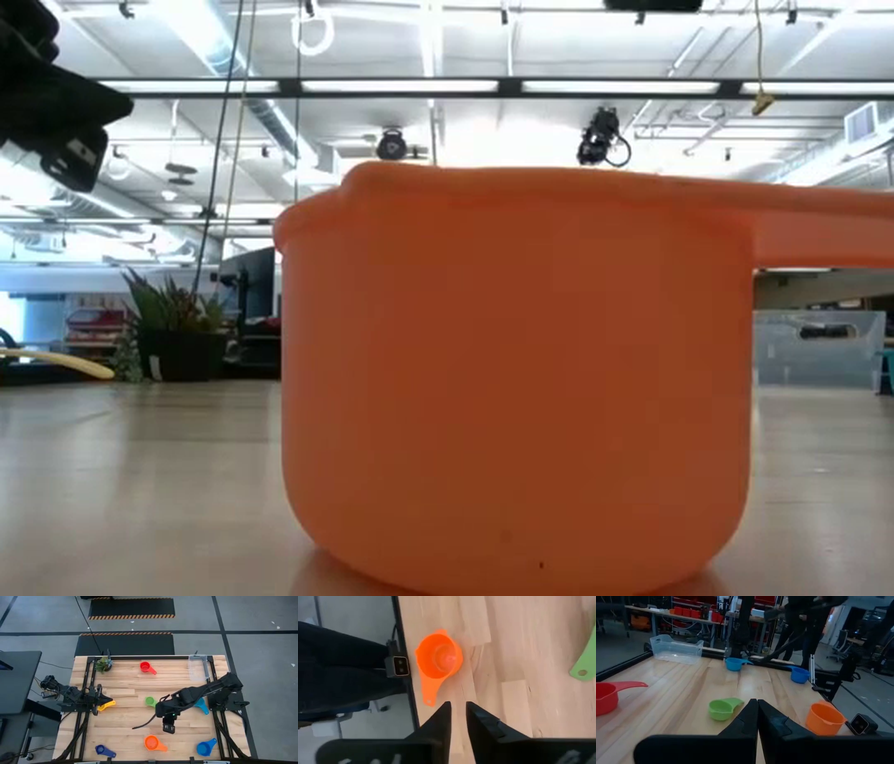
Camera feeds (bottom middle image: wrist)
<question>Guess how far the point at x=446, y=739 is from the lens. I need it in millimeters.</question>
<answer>Looks like 63 millimeters.</answer>
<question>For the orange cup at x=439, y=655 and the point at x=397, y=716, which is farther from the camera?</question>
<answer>Farther: the point at x=397, y=716</answer>
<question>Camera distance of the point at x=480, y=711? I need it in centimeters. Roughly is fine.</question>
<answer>That's 9 centimeters.</answer>
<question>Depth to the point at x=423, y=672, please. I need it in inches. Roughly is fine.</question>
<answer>Maybe 11 inches.</answer>
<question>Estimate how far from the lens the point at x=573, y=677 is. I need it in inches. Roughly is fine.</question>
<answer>It's about 9 inches away.</answer>
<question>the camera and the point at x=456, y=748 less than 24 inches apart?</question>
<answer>Yes</answer>
